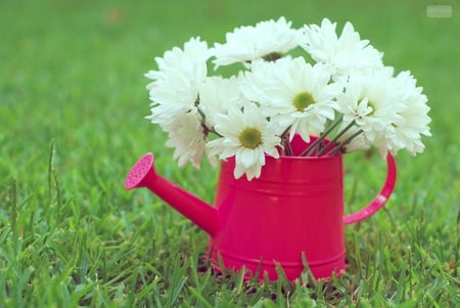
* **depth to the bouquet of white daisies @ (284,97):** 0.93 m
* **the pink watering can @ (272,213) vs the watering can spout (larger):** the pink watering can
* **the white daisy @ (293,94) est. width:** 0.08 m
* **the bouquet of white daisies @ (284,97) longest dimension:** 0.24 m
